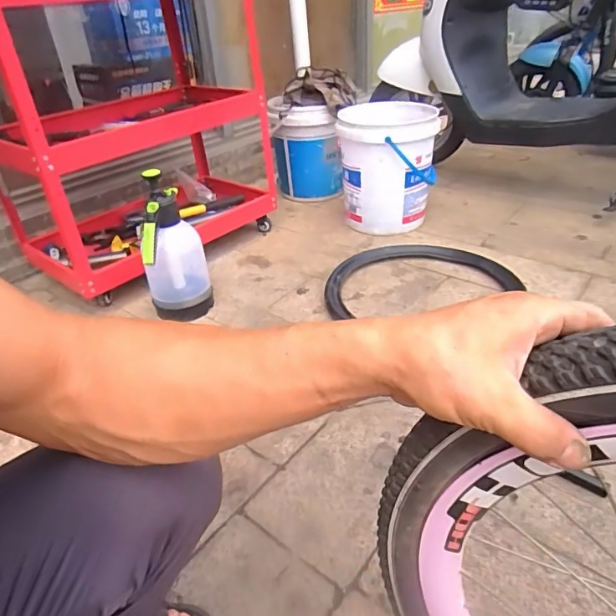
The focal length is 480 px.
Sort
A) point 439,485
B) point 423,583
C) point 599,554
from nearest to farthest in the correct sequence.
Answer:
point 439,485 < point 423,583 < point 599,554

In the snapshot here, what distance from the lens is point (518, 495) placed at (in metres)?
0.702

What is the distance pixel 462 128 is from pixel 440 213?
289 millimetres

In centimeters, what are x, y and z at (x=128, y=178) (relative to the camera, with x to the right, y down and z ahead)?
(-54.0, -38.9, 145.8)

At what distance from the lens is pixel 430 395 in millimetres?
240

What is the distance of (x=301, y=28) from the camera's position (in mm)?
1427

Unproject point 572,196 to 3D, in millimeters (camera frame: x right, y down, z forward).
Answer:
(873, -369, 1603)

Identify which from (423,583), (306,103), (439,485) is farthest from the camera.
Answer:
(306,103)

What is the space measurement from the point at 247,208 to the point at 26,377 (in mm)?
1187

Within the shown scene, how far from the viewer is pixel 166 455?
28.7 cm

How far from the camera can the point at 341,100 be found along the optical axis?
4.859ft

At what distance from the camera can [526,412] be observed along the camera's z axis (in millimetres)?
225

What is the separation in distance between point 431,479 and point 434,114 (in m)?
1.243

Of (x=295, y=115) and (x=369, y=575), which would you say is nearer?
(x=369, y=575)

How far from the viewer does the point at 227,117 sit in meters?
1.244

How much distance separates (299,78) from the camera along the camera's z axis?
1.482m

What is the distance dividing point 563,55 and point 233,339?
82.17 inches

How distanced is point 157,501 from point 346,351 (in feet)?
0.553

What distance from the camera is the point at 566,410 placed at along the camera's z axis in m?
0.232

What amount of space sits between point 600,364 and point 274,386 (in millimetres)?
159

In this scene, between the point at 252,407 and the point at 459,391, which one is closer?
the point at 459,391

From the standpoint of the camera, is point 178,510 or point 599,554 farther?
point 599,554

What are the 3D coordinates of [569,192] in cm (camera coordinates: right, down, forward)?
(88.3, -39.2, 163.8)
